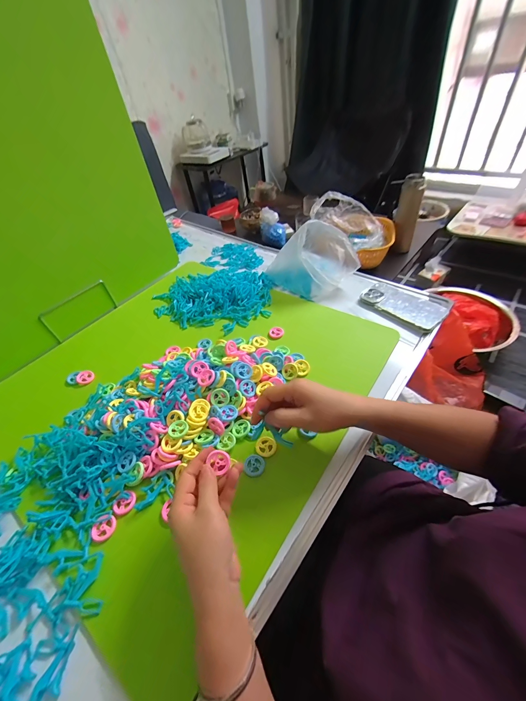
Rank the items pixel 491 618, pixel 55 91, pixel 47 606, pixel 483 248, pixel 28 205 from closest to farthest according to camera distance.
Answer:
1. pixel 491 618
2. pixel 47 606
3. pixel 55 91
4. pixel 28 205
5. pixel 483 248

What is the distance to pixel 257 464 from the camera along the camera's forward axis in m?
0.40

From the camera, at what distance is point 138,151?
1.881ft

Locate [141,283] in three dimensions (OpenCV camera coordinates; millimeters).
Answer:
(-325, -178, 759)

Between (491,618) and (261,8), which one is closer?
(491,618)

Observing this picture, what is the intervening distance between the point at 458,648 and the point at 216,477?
0.813ft

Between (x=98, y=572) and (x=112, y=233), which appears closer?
(x=98, y=572)

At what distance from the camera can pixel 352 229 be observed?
36.04 inches

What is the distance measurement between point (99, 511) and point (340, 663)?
31.6cm

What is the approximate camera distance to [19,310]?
2.081ft

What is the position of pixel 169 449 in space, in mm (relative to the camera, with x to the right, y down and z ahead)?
(-131, 139, 399)

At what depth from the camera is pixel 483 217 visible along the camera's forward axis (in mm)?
1247

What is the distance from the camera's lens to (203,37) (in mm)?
1323

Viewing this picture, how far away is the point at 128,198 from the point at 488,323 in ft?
3.92

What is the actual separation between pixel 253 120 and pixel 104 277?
62.60 inches

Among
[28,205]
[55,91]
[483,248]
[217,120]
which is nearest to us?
[55,91]

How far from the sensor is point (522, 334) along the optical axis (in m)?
1.06

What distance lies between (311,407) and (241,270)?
498 mm

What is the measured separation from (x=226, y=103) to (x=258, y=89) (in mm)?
244

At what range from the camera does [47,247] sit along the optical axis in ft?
2.07

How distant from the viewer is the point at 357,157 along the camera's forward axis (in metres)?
1.55

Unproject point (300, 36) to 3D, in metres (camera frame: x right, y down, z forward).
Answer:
(0.195, -1.614, 1.461)

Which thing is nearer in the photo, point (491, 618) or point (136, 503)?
point (491, 618)
